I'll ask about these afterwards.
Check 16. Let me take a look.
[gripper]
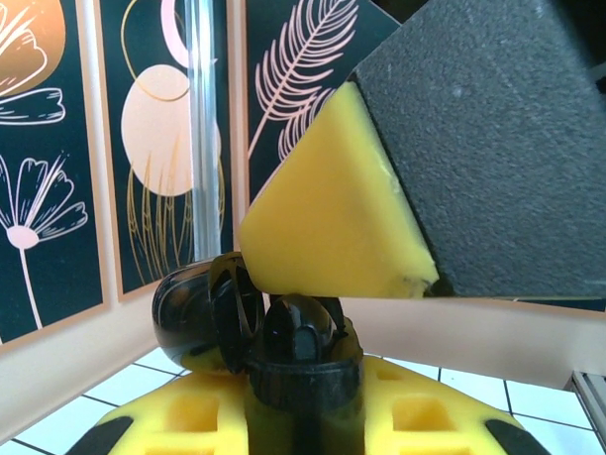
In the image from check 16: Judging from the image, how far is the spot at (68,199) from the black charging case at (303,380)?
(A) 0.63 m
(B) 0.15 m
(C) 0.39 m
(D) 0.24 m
A
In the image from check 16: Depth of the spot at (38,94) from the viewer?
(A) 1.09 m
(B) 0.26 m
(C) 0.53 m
C
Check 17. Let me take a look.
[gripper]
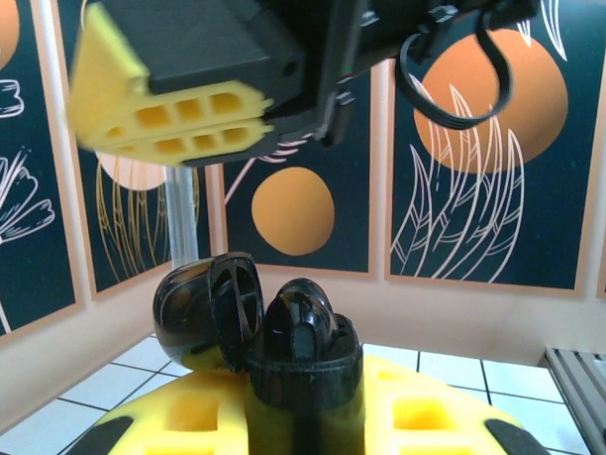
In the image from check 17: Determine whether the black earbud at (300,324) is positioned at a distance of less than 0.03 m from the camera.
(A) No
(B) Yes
A
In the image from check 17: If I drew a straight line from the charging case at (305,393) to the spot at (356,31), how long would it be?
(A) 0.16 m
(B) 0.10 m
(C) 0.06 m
B
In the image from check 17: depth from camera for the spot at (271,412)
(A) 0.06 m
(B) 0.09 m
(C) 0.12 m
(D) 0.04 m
A
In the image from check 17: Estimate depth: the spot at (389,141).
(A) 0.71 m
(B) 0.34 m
A
